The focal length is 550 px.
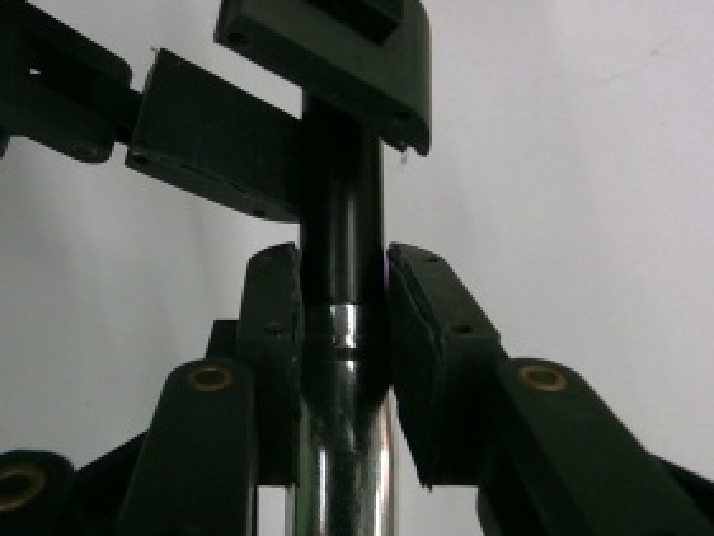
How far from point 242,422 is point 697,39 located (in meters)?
0.337

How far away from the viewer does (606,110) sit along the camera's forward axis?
11.09 inches

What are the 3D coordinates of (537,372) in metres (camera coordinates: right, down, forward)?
(0.023, 0.014, 0.075)

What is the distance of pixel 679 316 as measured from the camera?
289 mm

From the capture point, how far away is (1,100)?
0.089 m

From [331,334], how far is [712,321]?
0.899 ft

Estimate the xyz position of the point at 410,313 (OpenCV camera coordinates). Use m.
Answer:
(0.008, 0.007, 0.086)

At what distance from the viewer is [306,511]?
0.277ft

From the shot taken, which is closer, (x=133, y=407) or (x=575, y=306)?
(x=133, y=407)

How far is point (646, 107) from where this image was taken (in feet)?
0.953

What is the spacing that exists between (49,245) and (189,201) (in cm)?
5.4

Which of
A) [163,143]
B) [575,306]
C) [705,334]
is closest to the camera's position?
[163,143]

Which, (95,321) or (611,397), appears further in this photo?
(611,397)

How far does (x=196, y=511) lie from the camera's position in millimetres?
49

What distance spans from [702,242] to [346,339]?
272 millimetres

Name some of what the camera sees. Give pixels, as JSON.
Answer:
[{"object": "chrome band", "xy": [341, 334]}]

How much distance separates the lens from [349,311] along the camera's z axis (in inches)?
3.60

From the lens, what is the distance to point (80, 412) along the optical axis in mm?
192
